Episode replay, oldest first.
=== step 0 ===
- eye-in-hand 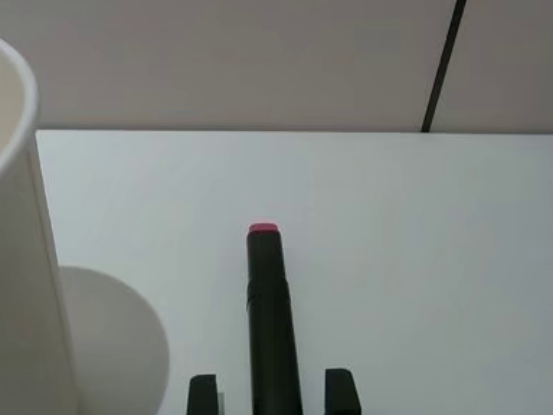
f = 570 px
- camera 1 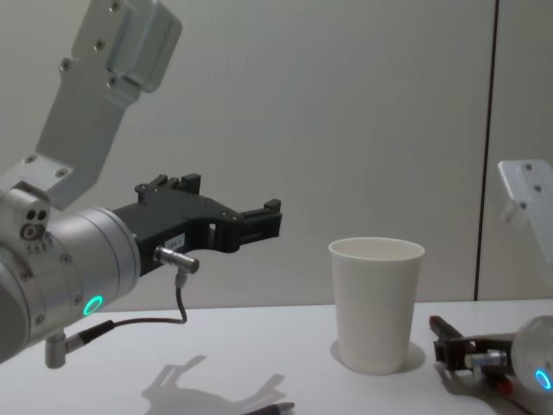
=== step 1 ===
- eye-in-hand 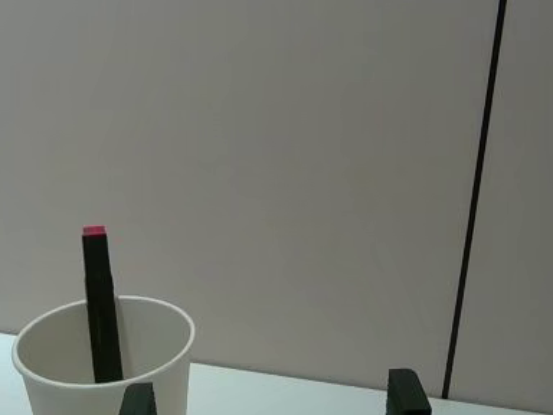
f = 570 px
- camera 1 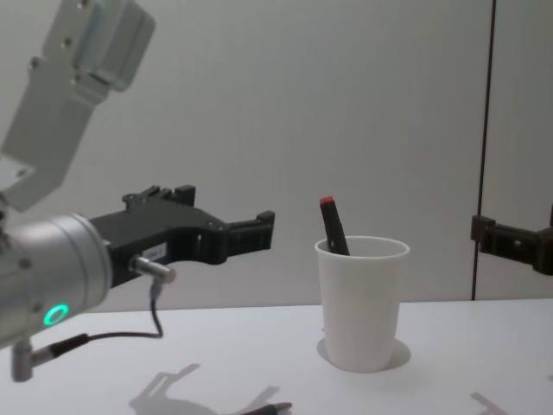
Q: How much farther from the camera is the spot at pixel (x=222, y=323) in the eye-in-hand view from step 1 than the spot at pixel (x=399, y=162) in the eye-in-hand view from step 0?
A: 16.4 cm
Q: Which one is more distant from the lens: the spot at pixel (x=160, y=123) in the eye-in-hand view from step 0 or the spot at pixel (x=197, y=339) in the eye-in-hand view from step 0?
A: the spot at pixel (x=160, y=123) in the eye-in-hand view from step 0
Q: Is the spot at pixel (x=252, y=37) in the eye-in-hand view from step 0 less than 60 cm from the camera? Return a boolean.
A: true
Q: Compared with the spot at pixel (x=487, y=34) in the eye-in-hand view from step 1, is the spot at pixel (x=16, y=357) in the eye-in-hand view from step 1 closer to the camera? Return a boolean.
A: true
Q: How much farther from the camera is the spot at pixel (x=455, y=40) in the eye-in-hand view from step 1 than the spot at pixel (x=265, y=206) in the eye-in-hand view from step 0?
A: 9.3 cm
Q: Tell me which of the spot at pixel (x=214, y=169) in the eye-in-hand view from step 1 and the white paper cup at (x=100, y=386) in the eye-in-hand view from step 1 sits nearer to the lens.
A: the white paper cup at (x=100, y=386) in the eye-in-hand view from step 1
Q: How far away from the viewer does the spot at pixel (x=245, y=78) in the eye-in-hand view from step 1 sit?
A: 38.5 cm
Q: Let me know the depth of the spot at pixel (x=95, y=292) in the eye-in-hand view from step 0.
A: 21.9 cm
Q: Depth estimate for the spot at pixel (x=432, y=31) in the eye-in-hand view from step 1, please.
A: 35.1 cm
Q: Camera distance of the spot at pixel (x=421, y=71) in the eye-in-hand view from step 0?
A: 27.9 cm
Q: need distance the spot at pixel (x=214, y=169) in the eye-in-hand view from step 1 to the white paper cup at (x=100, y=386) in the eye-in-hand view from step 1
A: 20.3 cm
